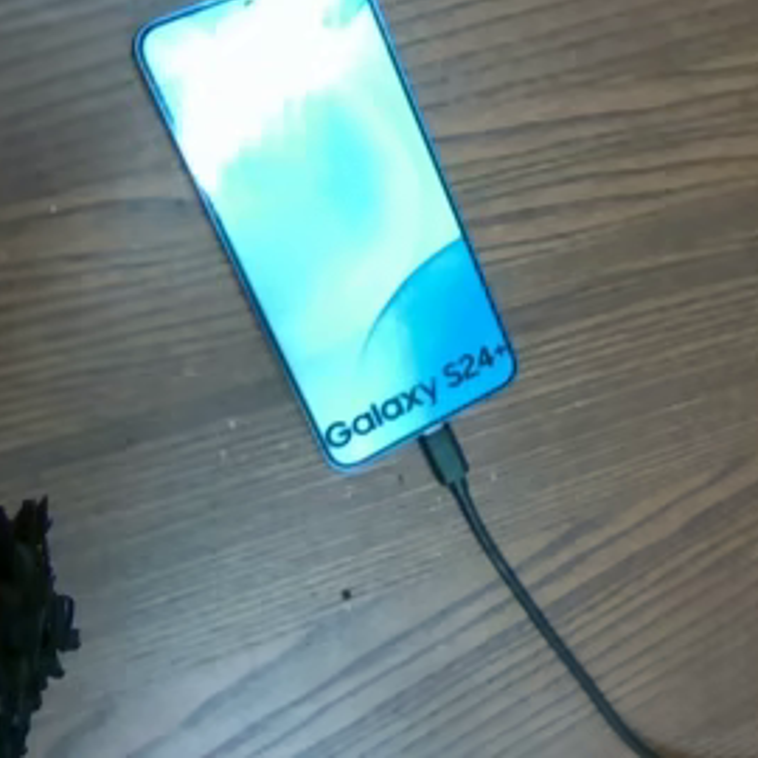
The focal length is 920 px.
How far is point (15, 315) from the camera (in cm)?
27.5
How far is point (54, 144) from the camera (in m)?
0.27
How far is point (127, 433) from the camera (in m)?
0.29
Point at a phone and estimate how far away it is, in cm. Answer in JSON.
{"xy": [270, 60], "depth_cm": 28.7}
